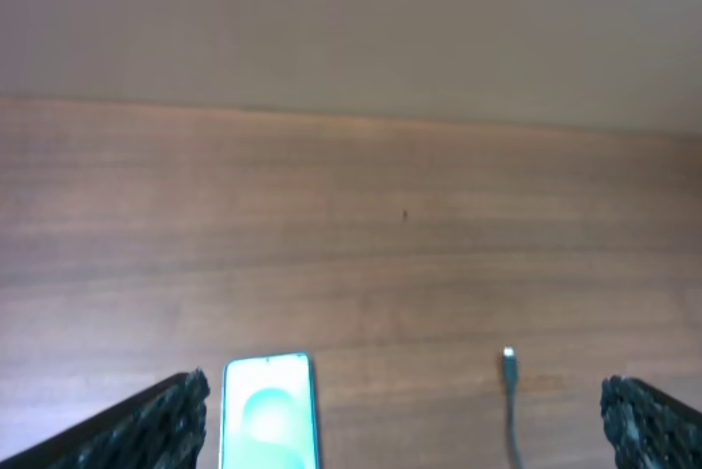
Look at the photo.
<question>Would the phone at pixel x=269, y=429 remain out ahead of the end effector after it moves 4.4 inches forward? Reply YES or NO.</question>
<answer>YES</answer>
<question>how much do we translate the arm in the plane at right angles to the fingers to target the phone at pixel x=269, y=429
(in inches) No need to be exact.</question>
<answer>left: 4 and down: 8</answer>
